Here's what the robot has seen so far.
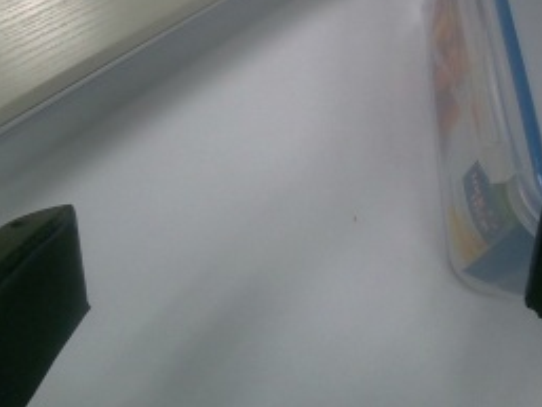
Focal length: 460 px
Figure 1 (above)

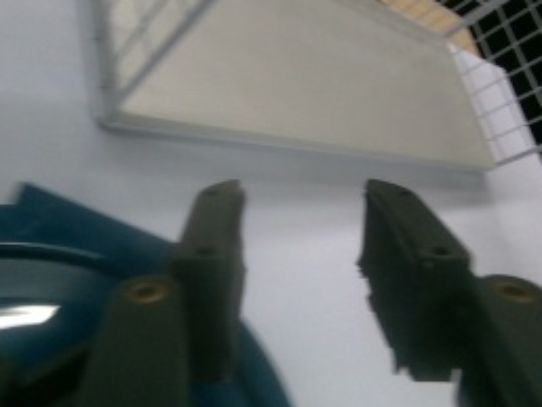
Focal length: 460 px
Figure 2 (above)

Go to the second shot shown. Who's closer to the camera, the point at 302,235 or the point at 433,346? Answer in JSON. {"estimate": "point at 433,346"}
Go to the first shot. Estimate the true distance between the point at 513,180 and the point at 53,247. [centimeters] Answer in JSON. {"estimate_cm": 12.5}
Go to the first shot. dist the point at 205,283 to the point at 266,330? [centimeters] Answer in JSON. {"estimate_cm": 2.9}
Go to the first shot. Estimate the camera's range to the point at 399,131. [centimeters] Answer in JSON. {"estimate_cm": 21.9}
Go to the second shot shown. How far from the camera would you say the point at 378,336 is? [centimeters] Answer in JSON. {"estimate_cm": 27.3}
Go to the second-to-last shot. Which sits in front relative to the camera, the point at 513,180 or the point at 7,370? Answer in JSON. {"estimate": "point at 7,370"}
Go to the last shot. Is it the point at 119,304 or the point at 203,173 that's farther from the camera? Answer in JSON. {"estimate": "point at 203,173"}
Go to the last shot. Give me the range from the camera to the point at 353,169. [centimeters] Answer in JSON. {"estimate_cm": 31.4}
